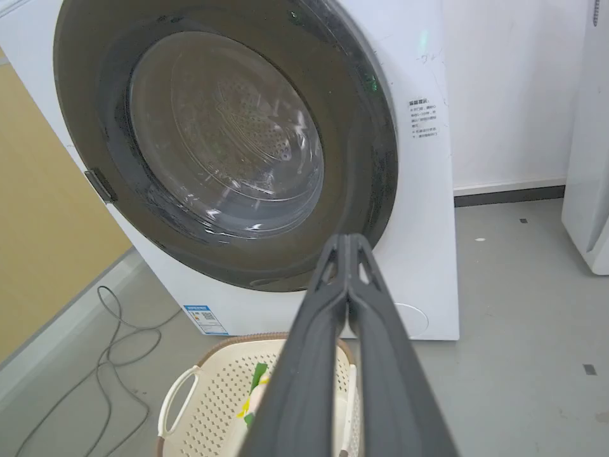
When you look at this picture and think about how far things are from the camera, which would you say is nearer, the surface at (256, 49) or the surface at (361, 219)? surface at (256, 49)
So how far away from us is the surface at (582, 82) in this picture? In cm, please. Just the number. 53.7
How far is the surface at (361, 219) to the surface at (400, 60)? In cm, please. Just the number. 19.2
